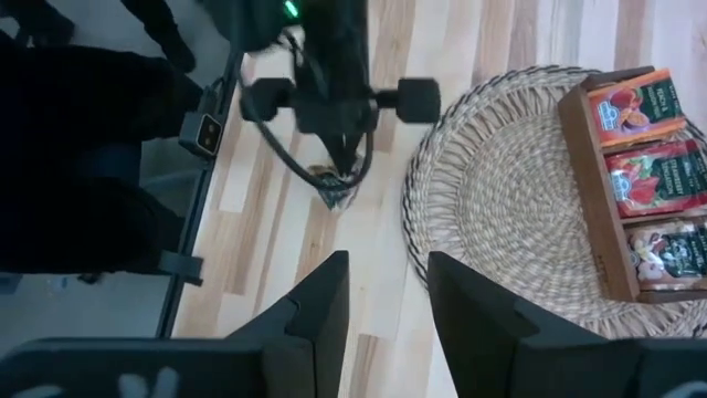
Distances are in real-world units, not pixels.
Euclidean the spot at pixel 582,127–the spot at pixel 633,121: 4.6 cm
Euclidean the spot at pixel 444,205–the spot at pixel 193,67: 132.3 cm
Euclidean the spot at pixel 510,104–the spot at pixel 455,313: 43.9 cm
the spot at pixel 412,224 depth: 43.9 cm
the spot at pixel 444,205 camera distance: 44.1 cm
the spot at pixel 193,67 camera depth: 139.9 cm
